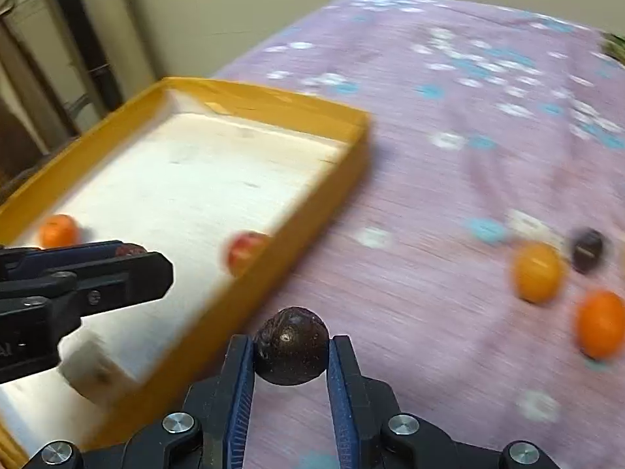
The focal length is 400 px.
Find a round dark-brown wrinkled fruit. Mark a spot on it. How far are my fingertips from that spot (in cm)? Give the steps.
Where the fingertips would meet: pixel (288, 353), depth: about 12.9 cm
Round dark-brown wrinkled fruit: pixel (292, 345), depth: about 11.2 cm
Forward = object depth - fingertip depth = 11.2 - 12.9 = -1.7 cm
Right of the fingertips: about 0.1 cm
Down from the fingertips: about -0.7 cm
Total distance = sqrt(forward^2 + right^2 + down^2) = sqrt((-1.7)^2 + 0.1^2 + (-0.7)^2) = 1.8 cm
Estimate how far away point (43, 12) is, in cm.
143.4
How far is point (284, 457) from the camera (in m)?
0.166
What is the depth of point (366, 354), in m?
0.194
